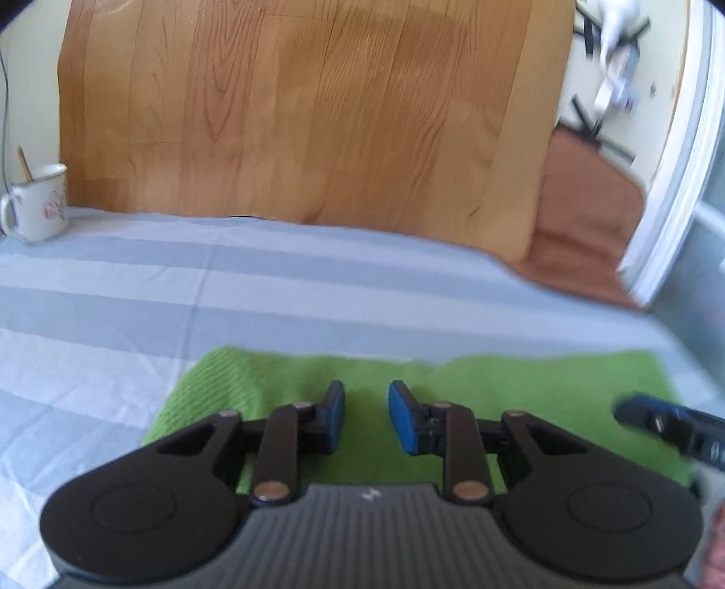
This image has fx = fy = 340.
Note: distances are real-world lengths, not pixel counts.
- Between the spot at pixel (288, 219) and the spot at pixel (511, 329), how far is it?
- 12.6 inches
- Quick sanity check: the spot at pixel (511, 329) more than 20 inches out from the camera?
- nope
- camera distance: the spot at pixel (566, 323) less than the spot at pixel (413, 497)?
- nope
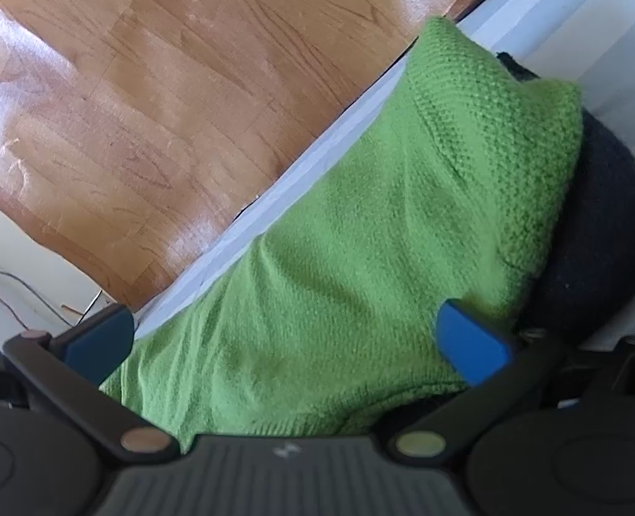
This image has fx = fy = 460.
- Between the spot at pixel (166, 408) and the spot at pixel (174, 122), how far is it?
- 17.9 inches
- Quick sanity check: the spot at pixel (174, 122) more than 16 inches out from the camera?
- yep
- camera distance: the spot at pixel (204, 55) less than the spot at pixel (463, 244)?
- nope
